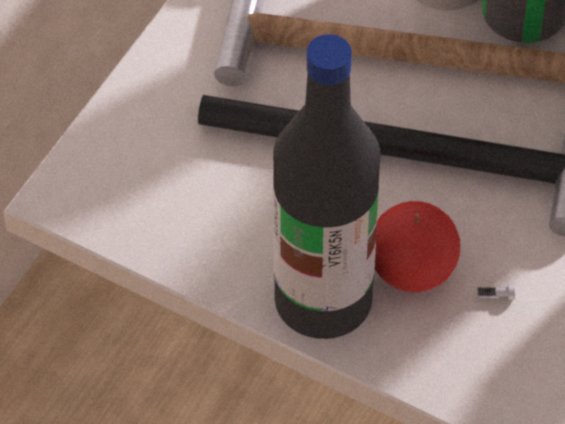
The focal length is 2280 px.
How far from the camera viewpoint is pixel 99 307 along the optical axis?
256.9 centimetres

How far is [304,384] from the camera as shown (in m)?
2.511

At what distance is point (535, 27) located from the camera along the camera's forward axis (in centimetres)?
188.6

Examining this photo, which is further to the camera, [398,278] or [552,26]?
[552,26]

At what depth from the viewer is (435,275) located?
5.669ft

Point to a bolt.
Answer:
(498,291)

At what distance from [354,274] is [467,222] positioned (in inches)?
6.23

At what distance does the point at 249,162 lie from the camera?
1.839 m

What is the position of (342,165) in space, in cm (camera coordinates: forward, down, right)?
(157.8, -3.2, 4.1)

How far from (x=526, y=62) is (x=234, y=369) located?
762 mm

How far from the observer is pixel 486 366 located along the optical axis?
1.728 m

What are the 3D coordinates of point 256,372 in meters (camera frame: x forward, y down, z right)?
(2.519, 0.178, -0.029)

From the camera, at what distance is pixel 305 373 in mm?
1754

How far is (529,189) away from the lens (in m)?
1.823

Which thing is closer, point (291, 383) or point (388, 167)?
point (388, 167)

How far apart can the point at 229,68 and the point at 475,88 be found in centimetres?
20.4

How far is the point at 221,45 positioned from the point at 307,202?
320 mm
